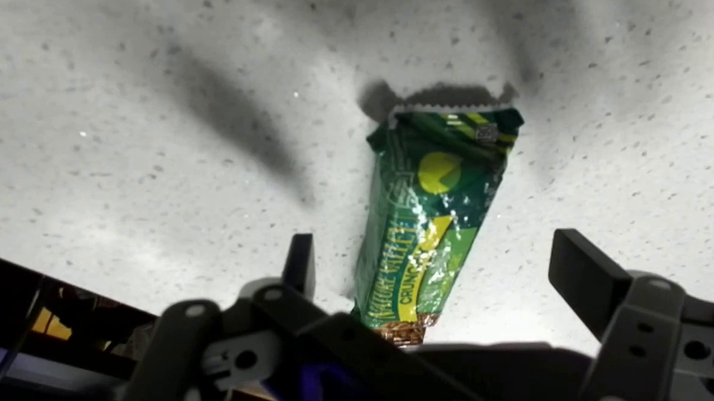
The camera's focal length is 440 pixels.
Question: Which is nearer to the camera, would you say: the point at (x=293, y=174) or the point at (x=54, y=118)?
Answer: The point at (x=54, y=118) is the nearer one.

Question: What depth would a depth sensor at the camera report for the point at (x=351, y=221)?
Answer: Close to 18.5 cm.

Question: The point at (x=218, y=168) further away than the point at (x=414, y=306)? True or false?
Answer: False

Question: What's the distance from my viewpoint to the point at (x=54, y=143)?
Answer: Its depth is about 13.7 cm.

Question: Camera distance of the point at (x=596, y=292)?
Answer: It's roughly 13.1 cm from the lens.

